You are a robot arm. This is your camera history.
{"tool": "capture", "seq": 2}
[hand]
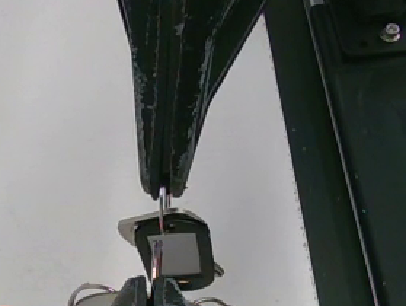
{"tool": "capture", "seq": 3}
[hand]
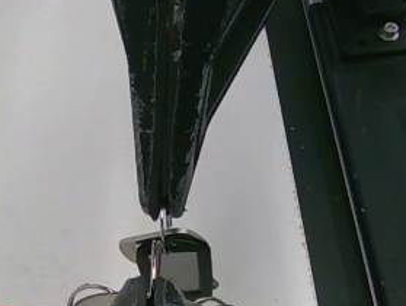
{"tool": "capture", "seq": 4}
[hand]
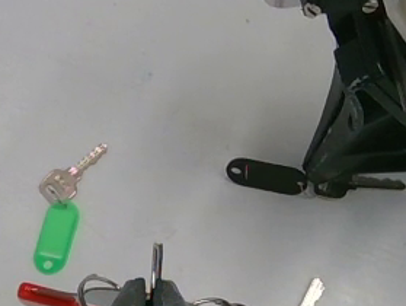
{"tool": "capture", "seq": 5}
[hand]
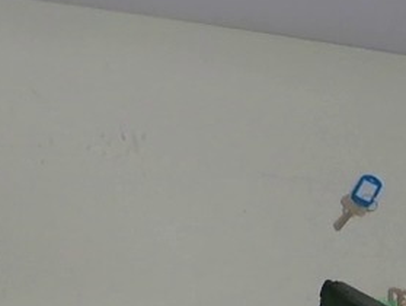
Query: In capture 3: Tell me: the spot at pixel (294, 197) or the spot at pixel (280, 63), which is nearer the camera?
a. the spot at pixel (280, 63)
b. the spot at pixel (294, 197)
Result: b
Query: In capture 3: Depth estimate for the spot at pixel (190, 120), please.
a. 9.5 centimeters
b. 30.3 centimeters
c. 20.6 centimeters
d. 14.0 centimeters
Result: d
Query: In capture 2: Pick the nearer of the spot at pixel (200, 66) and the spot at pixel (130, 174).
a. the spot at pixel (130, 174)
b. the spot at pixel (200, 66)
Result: b
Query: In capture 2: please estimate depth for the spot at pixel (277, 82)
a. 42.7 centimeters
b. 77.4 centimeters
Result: a
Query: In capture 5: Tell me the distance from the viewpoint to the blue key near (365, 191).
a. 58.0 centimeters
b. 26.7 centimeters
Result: a
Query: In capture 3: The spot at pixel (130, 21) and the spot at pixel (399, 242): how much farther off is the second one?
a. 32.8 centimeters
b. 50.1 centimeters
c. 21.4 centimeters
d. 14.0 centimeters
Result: c
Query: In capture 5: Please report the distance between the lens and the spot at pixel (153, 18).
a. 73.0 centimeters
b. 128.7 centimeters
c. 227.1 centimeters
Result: a
